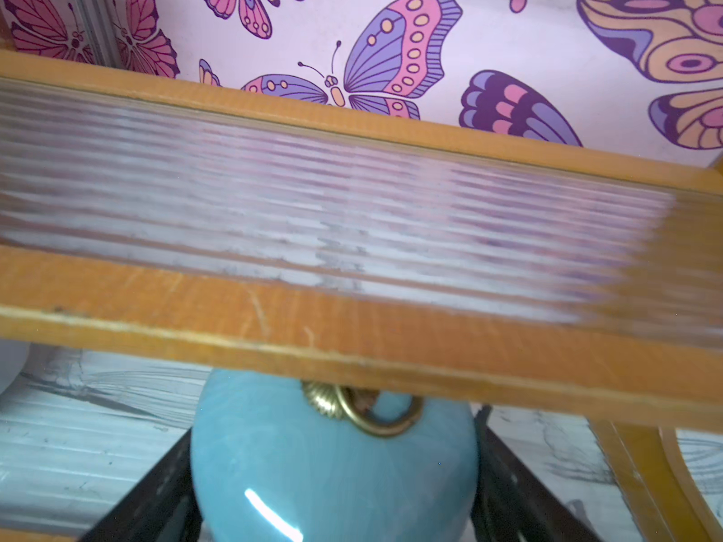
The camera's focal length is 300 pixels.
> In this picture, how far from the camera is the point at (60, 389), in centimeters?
18.5 cm
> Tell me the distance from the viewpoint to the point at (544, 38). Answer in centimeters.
30.9 cm
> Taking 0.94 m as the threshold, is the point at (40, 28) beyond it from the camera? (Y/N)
N
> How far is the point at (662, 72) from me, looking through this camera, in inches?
11.6 in
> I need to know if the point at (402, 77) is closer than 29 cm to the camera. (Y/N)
N
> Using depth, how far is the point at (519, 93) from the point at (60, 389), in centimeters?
47.1 cm
